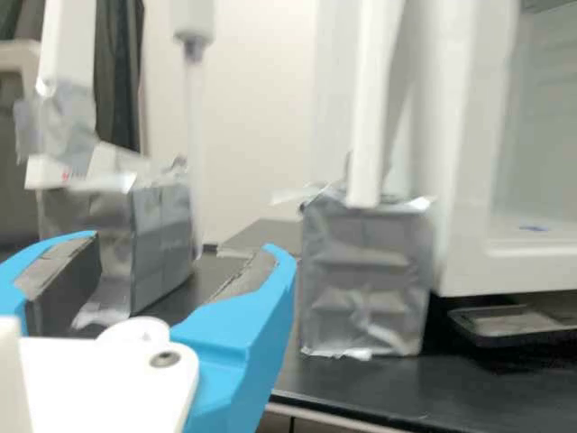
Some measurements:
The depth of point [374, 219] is 10.9 inches.
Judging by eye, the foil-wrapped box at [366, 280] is 11.2 inches from the camera.
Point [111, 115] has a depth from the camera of 46.6 inches.
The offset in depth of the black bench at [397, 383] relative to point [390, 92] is -3.4 inches.
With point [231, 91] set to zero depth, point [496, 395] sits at -36.0 inches.
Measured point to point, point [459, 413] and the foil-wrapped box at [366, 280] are 3.8 inches apart.
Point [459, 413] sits 9.2 inches from the camera.
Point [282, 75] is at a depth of 43.9 inches.
